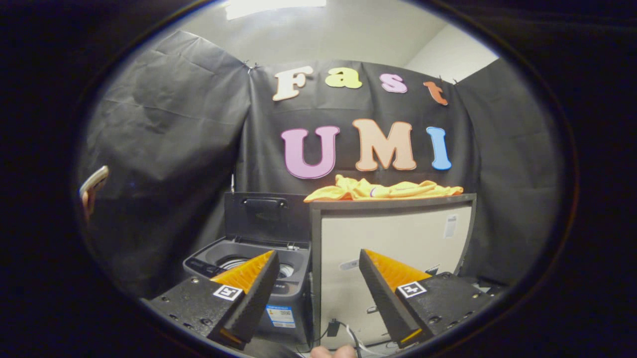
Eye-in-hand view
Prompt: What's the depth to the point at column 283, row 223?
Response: Roughly 22.8 inches.

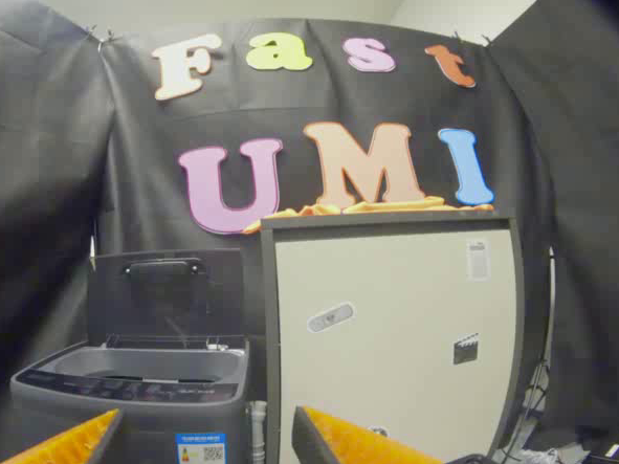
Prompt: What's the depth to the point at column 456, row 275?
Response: Roughly 16.8 inches.

